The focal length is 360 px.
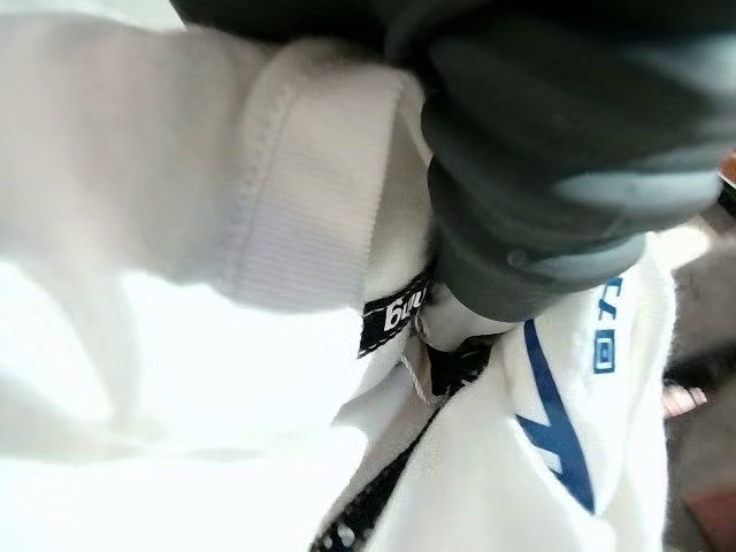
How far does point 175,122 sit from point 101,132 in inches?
0.51

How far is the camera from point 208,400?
0.08 m

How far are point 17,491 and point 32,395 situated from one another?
0.02 m

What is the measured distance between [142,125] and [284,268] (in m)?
0.04

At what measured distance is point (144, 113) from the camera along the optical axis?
0.216ft

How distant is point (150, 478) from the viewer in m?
0.09

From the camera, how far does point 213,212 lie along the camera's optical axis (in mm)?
72

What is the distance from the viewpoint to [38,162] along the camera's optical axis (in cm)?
6.2

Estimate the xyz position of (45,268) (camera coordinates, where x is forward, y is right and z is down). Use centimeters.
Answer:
(6.6, -6.2, -0.7)

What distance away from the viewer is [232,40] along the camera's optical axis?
0.06m

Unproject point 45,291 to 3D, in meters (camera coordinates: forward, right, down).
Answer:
(0.067, -0.062, -0.003)

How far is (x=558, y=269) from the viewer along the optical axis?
6.6 cm

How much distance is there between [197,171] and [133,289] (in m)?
0.03

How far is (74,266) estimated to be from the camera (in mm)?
67

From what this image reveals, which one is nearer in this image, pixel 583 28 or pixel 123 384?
pixel 583 28

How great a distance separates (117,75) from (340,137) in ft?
0.13

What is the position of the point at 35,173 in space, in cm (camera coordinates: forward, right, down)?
(6.2, -6.1, -2.3)

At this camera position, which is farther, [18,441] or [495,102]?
[18,441]

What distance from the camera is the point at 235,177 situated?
0.07 metres

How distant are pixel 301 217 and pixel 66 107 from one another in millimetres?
44

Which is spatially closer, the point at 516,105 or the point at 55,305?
the point at 516,105
